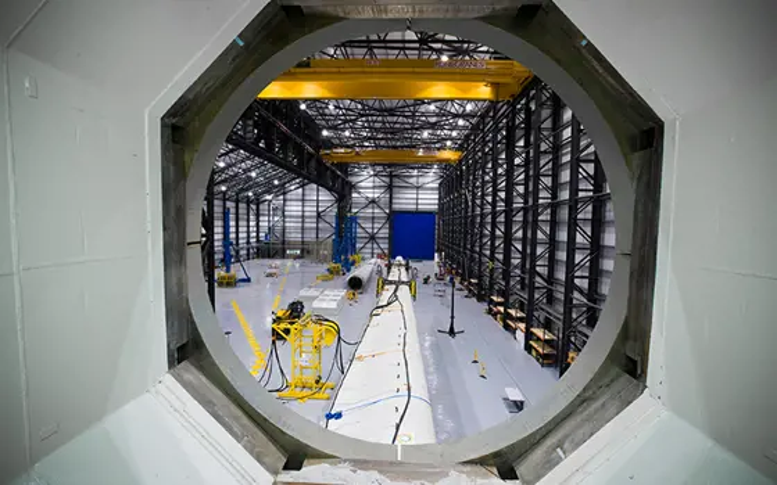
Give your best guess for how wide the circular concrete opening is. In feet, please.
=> 15.7 ft
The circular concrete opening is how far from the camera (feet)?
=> 14.0 ft
